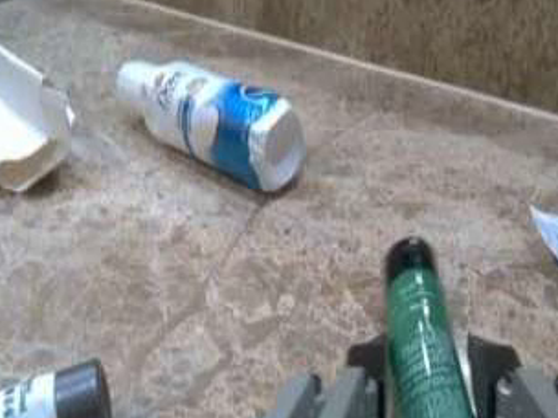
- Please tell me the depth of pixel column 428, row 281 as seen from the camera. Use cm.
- Approximately 24.4 centimeters.
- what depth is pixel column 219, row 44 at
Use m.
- It's about 0.526 meters away.
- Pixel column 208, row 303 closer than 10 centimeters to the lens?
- No.
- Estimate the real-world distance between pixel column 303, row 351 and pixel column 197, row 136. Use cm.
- Close to 13.6 centimeters.
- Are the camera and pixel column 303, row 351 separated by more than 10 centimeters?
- Yes.
